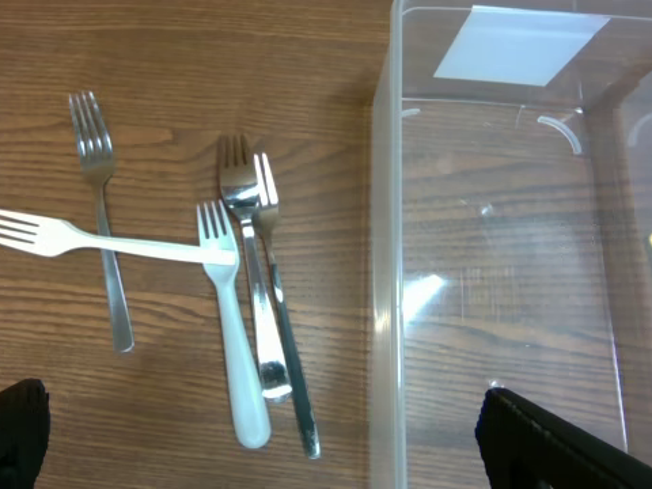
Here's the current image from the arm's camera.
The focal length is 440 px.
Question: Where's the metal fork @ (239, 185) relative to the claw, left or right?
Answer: Left

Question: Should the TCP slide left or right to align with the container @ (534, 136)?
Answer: Right

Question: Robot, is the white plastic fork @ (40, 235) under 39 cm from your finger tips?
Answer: Yes

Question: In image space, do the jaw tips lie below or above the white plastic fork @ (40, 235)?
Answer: Below

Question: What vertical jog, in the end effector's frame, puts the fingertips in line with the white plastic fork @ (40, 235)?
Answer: Down: 5.6 cm

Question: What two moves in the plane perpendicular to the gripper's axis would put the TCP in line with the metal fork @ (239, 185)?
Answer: Left: 1.8 cm, down: 2.5 cm

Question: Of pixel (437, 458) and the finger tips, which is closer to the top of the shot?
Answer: The finger tips

